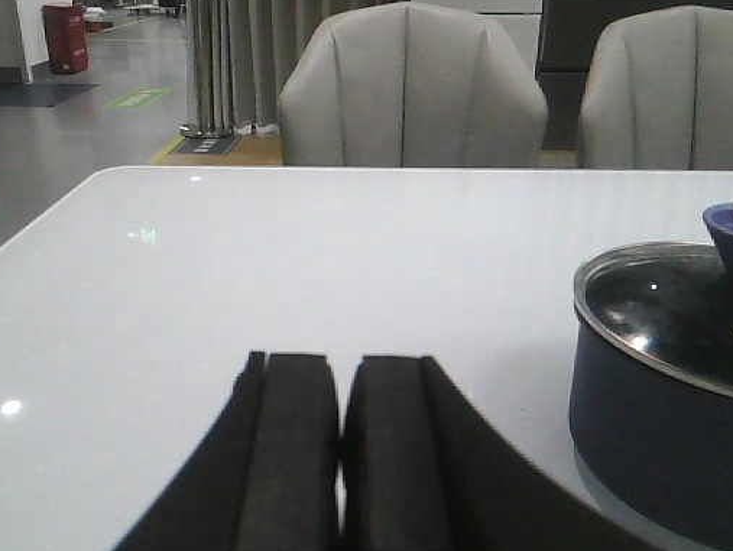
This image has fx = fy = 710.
Query: distance from camera to the spot at pixel (697,12)?
Result: around 132.1 centimetres
Query: Tell me: the spot at pixel (515,363) or the spot at pixel (239,430), which is nearer the camera?
Result: the spot at pixel (239,430)
Query: the spot at pixel (419,245) vs the spot at pixel (667,168), which is further away
Result: the spot at pixel (667,168)
Query: Tell me the distance between the camera and the spot at pixel (512,323).
Result: around 54.0 centimetres
Query: What is the distance between the camera and the spot at pixel (479,84)?
Result: around 129.0 centimetres
